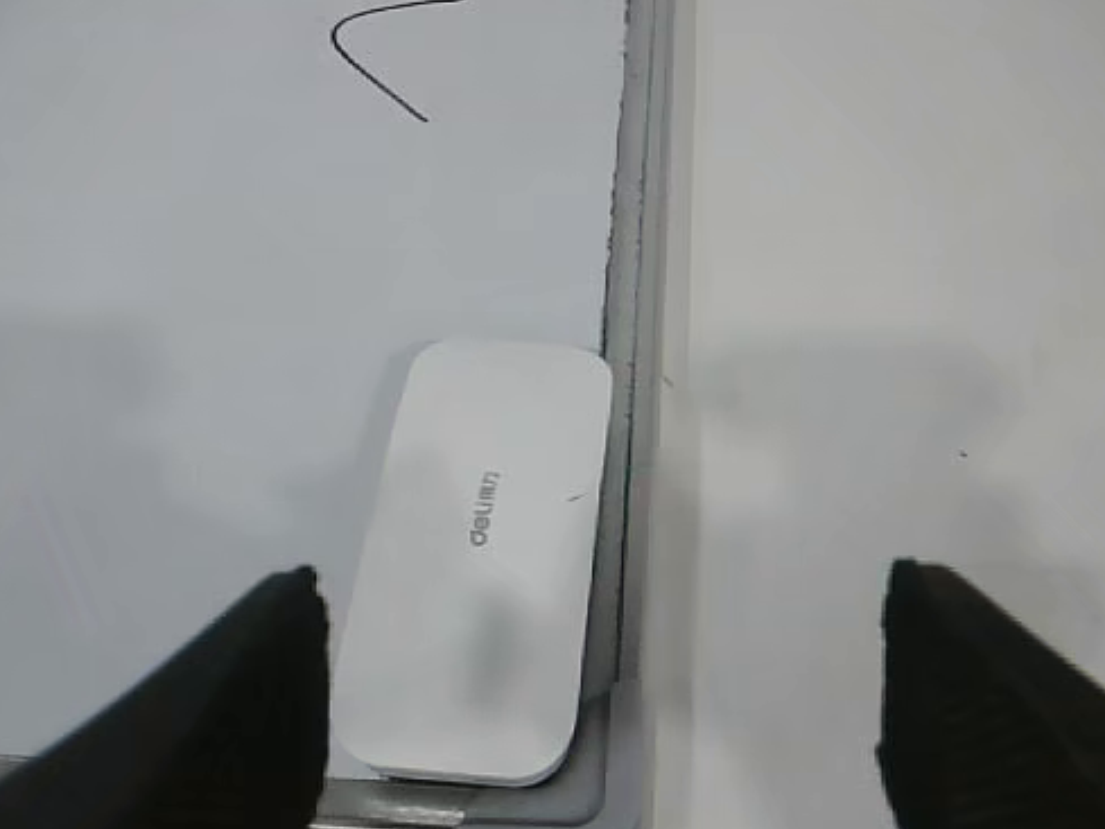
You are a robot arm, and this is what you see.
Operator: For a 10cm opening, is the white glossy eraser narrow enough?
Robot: yes
